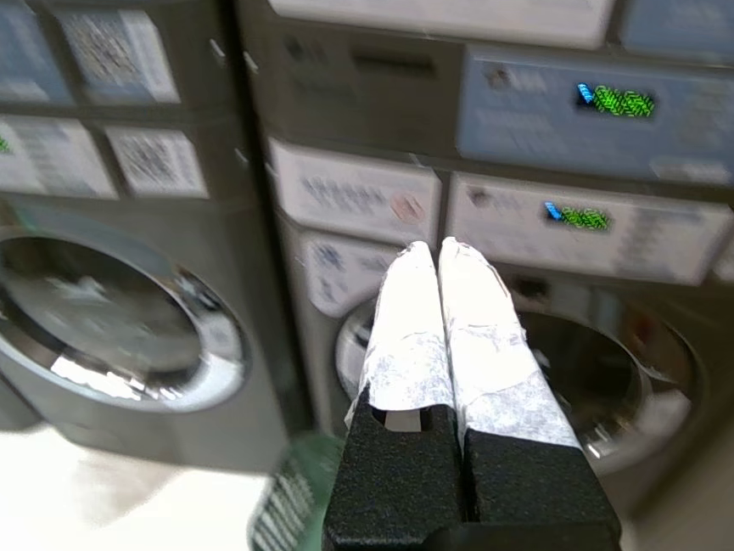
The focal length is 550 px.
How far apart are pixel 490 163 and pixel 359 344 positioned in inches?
15.12

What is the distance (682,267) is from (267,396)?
762 millimetres

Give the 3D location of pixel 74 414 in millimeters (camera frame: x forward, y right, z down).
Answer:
(1268, -655, 312)

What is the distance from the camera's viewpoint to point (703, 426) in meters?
0.853

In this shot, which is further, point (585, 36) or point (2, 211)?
point (2, 211)

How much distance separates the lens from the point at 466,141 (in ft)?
1.772

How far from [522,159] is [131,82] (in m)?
0.420

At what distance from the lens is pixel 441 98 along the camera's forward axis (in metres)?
0.515

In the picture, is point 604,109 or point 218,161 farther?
point 218,161

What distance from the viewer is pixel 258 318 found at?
0.910 meters

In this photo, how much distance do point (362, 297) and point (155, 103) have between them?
0.342 meters

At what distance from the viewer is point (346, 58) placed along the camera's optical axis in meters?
0.511

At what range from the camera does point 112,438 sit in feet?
4.355

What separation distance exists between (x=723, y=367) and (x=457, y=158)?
0.488 metres

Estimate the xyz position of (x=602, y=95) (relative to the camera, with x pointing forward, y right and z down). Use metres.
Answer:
(0.475, 0.205, -0.157)

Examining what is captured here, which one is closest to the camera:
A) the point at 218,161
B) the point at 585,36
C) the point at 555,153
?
the point at 585,36

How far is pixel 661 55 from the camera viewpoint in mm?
441

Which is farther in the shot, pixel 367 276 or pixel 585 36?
pixel 367 276

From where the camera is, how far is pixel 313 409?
3.790 ft

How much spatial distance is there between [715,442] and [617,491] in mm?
211

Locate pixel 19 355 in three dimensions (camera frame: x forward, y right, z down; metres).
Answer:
(1.080, -0.660, 0.152)

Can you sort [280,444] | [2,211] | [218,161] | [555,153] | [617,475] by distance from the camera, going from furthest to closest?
[280,444]
[617,475]
[2,211]
[218,161]
[555,153]

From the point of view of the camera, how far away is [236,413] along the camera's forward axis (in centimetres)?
113.6
